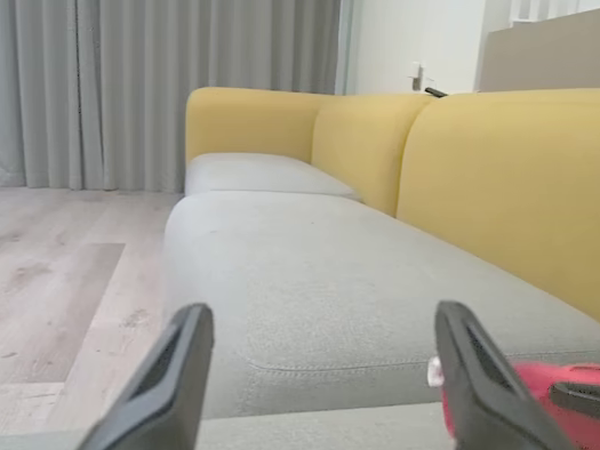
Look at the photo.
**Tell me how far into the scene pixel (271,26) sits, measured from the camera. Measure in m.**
approximately 3.593 metres

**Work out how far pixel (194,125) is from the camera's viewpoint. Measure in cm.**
approximately 288.5 centimetres

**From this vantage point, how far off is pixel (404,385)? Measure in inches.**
approximately 23.9 inches

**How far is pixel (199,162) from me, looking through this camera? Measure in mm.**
approximately 2475 millimetres

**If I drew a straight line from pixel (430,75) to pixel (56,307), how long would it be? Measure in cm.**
approximately 160.8 centimetres

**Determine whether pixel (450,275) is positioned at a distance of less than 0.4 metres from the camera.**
no

